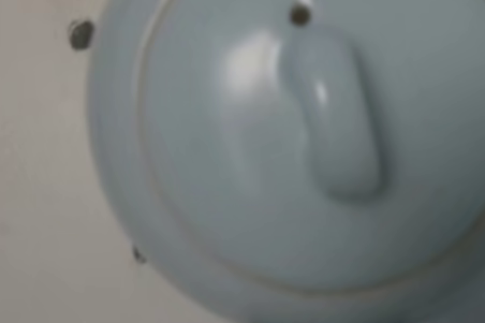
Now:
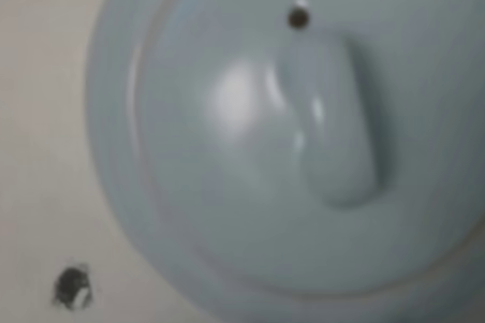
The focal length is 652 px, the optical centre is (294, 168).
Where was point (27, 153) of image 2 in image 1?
out of view
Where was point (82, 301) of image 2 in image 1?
out of view
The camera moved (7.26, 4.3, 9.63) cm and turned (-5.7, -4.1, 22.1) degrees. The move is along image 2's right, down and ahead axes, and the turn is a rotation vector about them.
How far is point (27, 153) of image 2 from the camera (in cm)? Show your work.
Same point in image 1: out of view, so can't triangulate
Depth ≈ 15.7 cm
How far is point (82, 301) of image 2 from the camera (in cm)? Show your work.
Same point in image 1: out of view, so can't triangulate
Depth ≈ 16.1 cm
